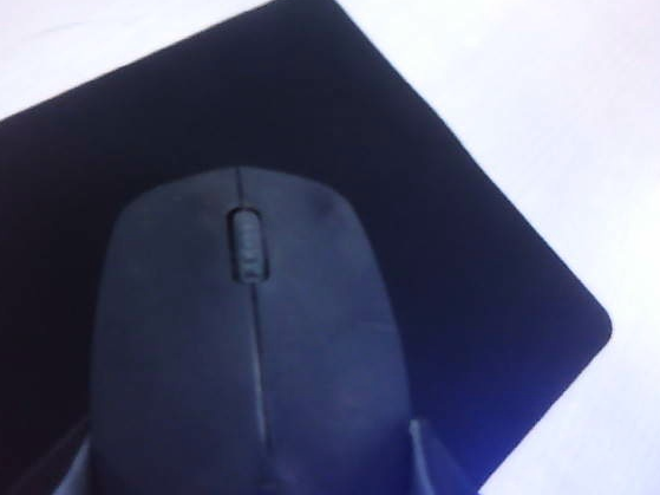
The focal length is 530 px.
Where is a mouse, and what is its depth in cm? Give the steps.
Location: (249, 331)
Edge pixels: (93, 330), (398, 330)
Span in pixels = 398 − 93 = 305 px
Actual span ≈ 5.9 cm
Distance = focal length × actual span ÷ span in pixels = 530 × 5.9 ÷ 305 = 10.3 cm
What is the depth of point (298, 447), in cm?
8.7
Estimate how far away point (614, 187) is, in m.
0.222
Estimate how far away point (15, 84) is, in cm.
17.6
